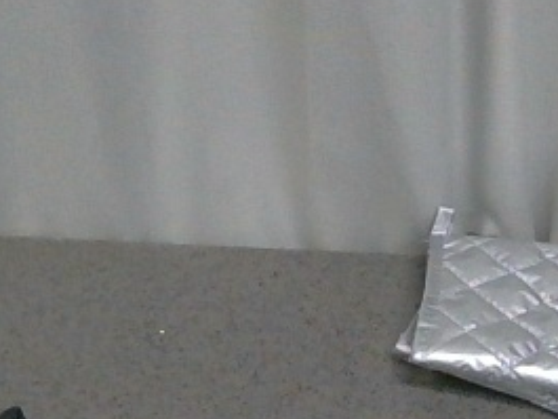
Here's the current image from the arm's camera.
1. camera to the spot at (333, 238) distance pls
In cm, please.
64.8
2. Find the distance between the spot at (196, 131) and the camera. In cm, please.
61.7
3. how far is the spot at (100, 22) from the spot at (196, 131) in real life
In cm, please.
10.0
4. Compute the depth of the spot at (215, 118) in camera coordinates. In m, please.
0.611
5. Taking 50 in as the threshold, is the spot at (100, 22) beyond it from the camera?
no
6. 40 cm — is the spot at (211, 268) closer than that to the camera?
no
